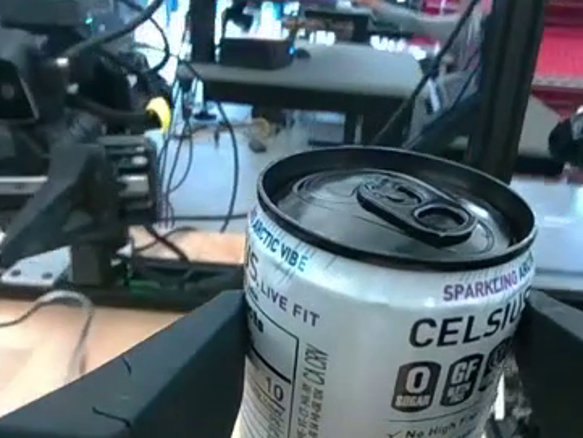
Question: Camera distance of the spot at pixel (425, 421)? Tell me briefly.
Answer: Somewhere near 8.6cm.

Question: Check if the slim white can @ (386, 338) is closer to camera than the spot at pixel (491, 36). (yes/no)
Answer: yes

Question: Length of the straight line joining the spot at pixel (60, 155) and the slim white can @ (386, 338)? Tell me briefly.
Answer: About 28.9cm apart.

Question: the spot at pixel (472, 261) vs the spot at pixel (138, 194), which is further away
Tell me briefly.
Answer: The spot at pixel (138, 194) is further.

Question: What distance is the spot at pixel (367, 68) from the camera at? Tell me briefly.
Answer: That's 117.4cm.

Question: Need the closer of the spot at pixel (60, 155) and the spot at pixel (341, 202) to the camera. Tell me briefly.
Answer: The spot at pixel (341, 202).

Question: Taking depth into account, what's the distance between the spot at pixel (367, 68) and the spot at pixel (472, 261)? Tell me briefly.
Answer: It's about 115.8cm.

